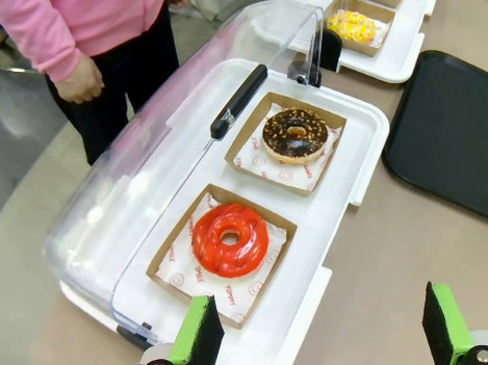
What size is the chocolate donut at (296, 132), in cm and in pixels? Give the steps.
Real size ≈ 9.2 cm
Edge pixels: (262, 136), (327, 136)
Apparent size = 327 − 262 = 65 px
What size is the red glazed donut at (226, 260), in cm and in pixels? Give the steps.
Real size ≈ 8.8 cm
Edge pixels: (193, 240), (267, 240)
Apparent size = 267 − 193 = 74 px
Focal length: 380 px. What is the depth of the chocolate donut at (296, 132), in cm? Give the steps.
Distance = focal length × real size ÷ apparent size = 380 × 9.2 ÷ 65 = 53.8 cm
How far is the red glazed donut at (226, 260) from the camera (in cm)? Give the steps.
Distance = focal length × real size ÷ apparent size = 380 × 8.8 ÷ 74 = 45.2 cm
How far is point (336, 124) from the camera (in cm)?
56.2
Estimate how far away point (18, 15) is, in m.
0.48
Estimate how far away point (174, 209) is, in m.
0.49
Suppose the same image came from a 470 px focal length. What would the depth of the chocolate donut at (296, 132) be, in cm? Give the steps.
Distance = focal length × real size ÷ apparent size = 470 × 9.2 ÷ 65 = 66.5 cm
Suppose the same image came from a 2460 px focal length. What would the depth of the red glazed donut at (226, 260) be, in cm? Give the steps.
Distance = focal length × real size ÷ apparent size = 2460 × 8.8 ÷ 74 = 292.5 cm
